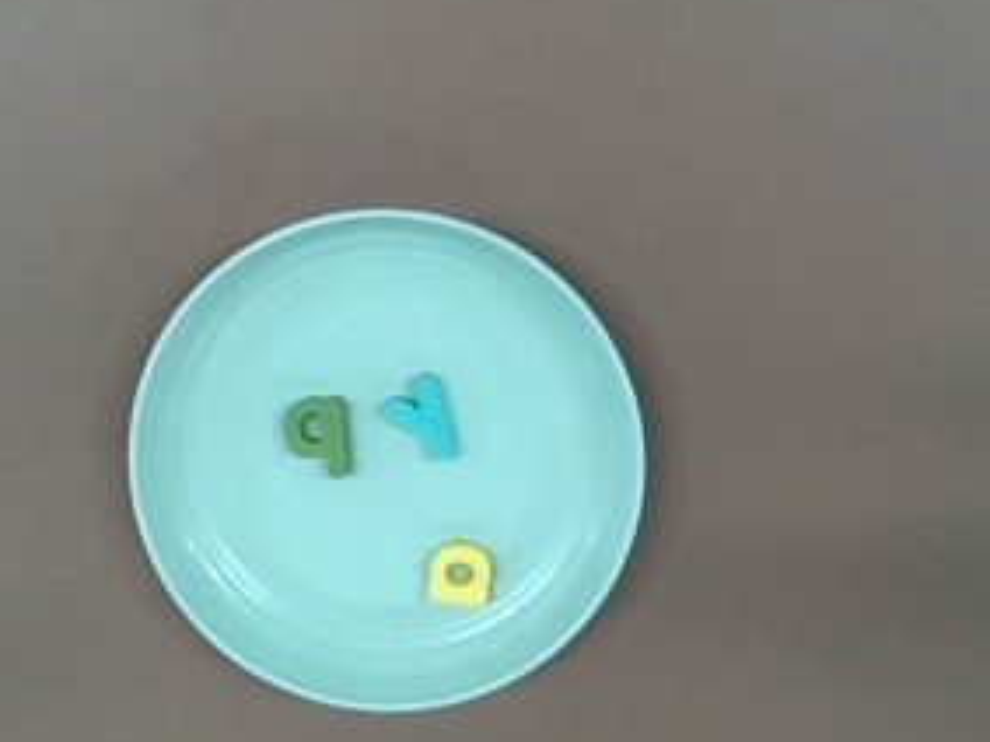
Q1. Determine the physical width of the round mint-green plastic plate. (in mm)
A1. 198

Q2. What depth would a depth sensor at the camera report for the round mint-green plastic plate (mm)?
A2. 550

